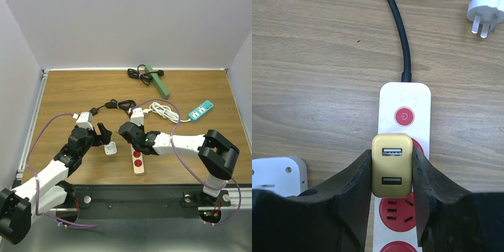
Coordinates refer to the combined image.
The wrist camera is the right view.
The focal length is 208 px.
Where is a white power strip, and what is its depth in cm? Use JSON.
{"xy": [404, 110], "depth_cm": 18.1}
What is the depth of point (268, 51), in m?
0.22
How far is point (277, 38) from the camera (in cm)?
21.8
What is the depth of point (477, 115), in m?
0.21
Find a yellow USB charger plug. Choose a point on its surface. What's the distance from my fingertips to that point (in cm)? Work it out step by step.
Where the fingertips would meet: at (392, 154), depth ~ 14.9 cm
Yellow USB charger plug: at (391, 163), depth ~ 12.8 cm
Ahead = object depth - fingertip depth = 12.8 - 14.9 = -2.1 cm
Right of the fingertips ~ 0.0 cm
Down from the fingertips ~ 0.3 cm
Total distance = sqrt(ahead**2 + right**2 + down**2) = sqrt((-2.1)**2 + 0.0**2 + 0.3**2) = 2.1 cm
